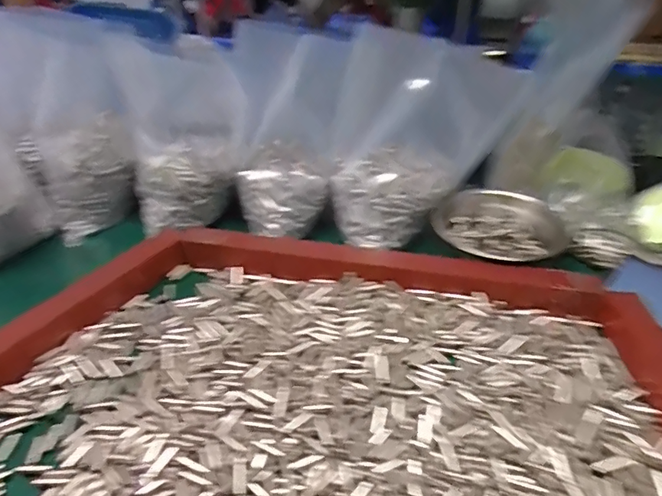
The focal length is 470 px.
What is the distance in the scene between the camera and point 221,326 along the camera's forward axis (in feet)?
1.336

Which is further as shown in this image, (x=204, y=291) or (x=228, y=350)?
(x=204, y=291)

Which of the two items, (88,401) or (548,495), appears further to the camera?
(88,401)

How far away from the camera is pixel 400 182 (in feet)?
1.560

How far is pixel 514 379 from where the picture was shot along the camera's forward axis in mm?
363

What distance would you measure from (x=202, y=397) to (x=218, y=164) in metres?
0.291

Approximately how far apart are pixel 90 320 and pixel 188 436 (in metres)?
0.169

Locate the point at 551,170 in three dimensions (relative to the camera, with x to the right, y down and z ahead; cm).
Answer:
(24.4, -8.5, 51.8)

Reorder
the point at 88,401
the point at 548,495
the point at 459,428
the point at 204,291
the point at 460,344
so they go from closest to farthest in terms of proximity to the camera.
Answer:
the point at 548,495 < the point at 459,428 < the point at 88,401 < the point at 460,344 < the point at 204,291

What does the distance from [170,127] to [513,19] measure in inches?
101.17

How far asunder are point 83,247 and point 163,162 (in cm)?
14.1

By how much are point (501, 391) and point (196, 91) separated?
1.383 ft

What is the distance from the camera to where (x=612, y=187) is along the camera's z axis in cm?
50.1

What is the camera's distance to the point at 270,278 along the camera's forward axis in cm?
47.5

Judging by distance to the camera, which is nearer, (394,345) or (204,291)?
(394,345)

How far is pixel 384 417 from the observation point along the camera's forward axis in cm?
33.8

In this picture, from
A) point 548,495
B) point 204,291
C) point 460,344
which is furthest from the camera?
point 204,291

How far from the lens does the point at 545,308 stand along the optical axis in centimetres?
41.7

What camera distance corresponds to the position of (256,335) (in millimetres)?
403

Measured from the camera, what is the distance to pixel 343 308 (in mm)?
427

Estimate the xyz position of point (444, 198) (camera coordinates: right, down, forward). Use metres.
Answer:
(0.123, -0.054, 0.508)

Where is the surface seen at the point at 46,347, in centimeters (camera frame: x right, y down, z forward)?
(-23.7, 8.3, 38.9)

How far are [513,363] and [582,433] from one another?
0.228 feet
